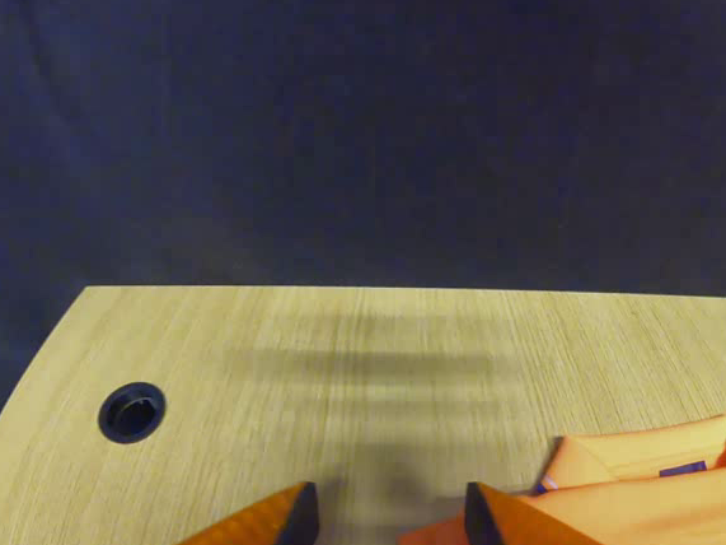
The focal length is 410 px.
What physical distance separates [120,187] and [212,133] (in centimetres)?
10.2

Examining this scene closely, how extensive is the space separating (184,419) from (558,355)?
0.889 ft

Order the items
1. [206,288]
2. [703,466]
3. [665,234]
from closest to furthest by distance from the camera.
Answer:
[703,466] → [665,234] → [206,288]

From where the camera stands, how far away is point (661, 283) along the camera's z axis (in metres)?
0.289

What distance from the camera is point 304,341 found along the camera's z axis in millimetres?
297

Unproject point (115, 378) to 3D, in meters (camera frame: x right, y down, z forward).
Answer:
(-0.200, 0.088, 0.271)

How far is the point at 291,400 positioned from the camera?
0.826 ft

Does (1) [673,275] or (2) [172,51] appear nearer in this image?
(2) [172,51]

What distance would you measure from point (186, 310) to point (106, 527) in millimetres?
216

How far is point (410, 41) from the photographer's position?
20.1cm

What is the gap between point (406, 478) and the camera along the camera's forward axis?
19.9 centimetres

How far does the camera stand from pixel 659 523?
0.137 meters

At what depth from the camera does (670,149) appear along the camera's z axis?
0.700 ft

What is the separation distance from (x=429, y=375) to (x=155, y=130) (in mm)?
276

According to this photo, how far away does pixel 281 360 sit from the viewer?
28.2 cm

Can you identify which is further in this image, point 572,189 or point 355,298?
point 355,298

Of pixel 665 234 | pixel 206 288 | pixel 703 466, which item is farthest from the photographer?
pixel 206 288

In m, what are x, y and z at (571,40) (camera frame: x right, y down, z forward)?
(0.118, -0.163, 0.183)

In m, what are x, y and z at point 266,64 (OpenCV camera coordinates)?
(-0.061, -0.147, 0.217)

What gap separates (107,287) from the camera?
0.370 metres

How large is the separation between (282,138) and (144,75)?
0.118 metres

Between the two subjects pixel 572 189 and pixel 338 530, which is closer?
pixel 338 530

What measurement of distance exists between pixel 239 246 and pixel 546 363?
0.255 metres
